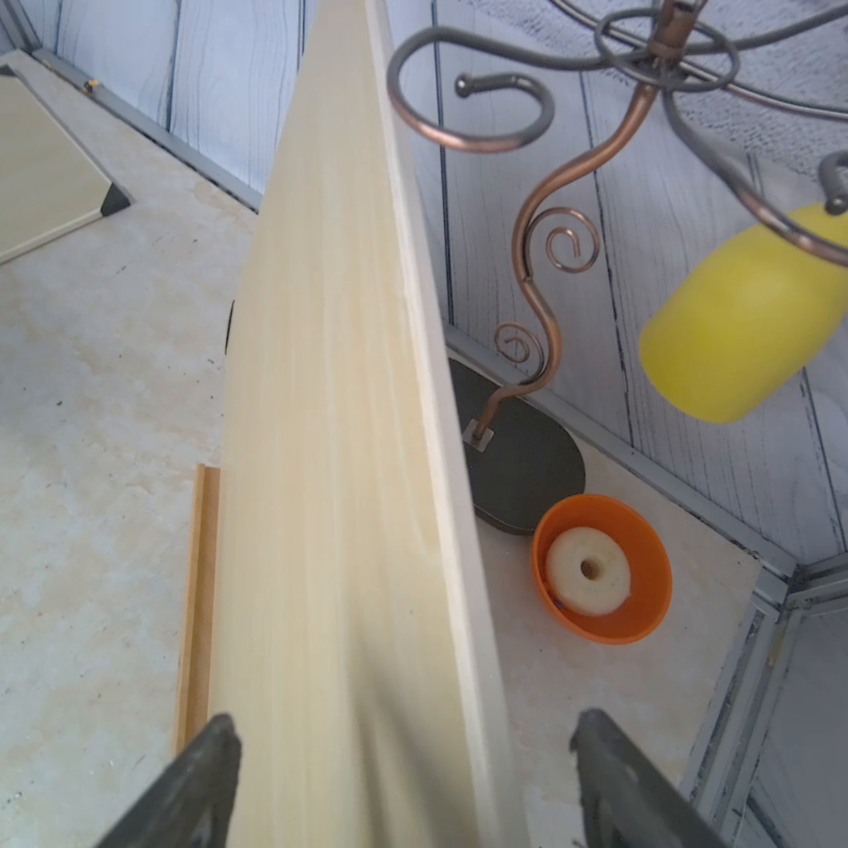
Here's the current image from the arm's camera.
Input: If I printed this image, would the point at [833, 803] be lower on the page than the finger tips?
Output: yes
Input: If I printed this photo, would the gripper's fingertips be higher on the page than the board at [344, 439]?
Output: no
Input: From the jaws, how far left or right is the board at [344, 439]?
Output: left by 2cm
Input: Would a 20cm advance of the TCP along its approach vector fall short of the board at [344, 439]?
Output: no
